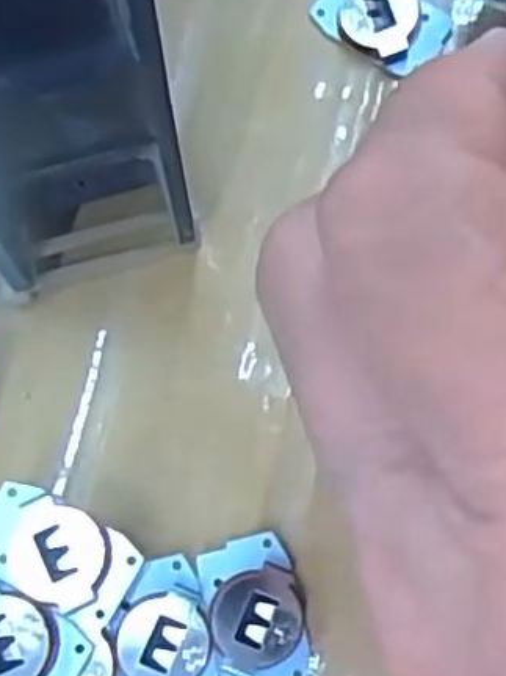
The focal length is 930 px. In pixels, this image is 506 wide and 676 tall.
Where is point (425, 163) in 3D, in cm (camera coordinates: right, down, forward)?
(1.8, -1.8, 9.5)

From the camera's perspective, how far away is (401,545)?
9.7cm

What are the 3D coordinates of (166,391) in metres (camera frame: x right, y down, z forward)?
(-0.018, 0.011, 0.196)

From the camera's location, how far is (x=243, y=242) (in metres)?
0.203

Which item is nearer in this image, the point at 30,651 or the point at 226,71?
the point at 30,651

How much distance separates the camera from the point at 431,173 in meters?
0.094

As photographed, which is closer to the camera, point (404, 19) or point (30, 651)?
point (30, 651)

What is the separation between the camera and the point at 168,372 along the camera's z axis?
19.7 cm

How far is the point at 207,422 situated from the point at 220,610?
0.039 meters

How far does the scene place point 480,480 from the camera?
0.288 ft

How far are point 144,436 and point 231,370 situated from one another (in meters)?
0.023

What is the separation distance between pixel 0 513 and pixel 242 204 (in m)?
0.082

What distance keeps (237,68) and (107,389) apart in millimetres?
78

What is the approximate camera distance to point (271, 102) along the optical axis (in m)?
0.210

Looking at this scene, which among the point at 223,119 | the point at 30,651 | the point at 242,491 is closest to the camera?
the point at 30,651

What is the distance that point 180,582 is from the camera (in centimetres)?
17.9

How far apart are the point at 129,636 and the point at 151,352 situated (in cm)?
5.9

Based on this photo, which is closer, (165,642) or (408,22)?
(165,642)

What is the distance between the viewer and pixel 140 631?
17.4 cm

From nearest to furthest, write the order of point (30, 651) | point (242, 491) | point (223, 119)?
1. point (30, 651)
2. point (242, 491)
3. point (223, 119)

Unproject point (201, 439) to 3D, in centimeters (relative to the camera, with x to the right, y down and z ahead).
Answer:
(-1.1, 2.1, 19.3)

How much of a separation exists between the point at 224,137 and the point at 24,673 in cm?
11.8

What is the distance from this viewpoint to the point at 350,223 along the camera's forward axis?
0.098 meters
